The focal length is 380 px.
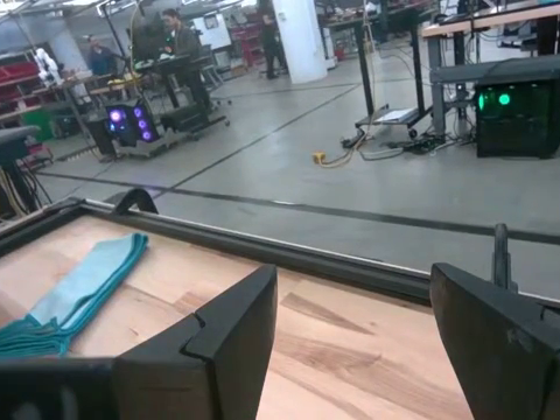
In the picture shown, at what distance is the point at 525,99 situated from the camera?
216.5 centimetres

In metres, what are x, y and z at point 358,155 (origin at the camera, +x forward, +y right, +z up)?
(3.159, 0.671, 0.459)

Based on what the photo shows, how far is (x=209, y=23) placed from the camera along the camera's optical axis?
17.442 feet

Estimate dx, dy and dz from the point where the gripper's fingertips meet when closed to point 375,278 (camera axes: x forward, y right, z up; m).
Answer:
(0.248, 0.070, -0.046)

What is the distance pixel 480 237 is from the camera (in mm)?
1754

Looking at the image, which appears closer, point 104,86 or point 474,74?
point 474,74

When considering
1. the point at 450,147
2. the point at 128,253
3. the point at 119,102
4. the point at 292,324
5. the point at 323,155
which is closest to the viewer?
the point at 292,324

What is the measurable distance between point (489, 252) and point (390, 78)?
3512mm

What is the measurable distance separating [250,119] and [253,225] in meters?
2.946

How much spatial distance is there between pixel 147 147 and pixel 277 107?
1772 mm

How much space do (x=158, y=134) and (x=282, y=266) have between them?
15.622ft

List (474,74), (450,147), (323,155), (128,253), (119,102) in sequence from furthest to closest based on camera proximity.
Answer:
(119,102), (323,155), (450,147), (474,74), (128,253)

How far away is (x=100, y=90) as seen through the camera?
4.897 metres

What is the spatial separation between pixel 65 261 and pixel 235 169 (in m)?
3.077

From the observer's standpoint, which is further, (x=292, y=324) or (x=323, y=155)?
(x=323, y=155)

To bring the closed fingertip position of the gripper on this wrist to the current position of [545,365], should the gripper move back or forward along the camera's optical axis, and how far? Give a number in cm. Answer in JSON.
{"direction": "back", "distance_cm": 5.1}

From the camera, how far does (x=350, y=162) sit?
10.079 ft

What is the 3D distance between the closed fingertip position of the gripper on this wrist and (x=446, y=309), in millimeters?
27

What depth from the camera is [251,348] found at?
8.0 centimetres

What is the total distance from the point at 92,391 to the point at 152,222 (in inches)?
24.28

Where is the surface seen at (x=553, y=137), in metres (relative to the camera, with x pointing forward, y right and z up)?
(2.207, 1.719, 0.460)

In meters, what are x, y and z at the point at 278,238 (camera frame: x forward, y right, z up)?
(2.313, -0.005, -0.174)

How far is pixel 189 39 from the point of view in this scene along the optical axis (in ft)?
15.941

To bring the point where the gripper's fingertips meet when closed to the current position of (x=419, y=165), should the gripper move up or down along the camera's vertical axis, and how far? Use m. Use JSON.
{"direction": "up", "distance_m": 0.346}

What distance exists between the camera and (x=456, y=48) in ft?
8.573

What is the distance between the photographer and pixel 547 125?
7.002 feet

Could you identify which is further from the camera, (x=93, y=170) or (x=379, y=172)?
(x=93, y=170)
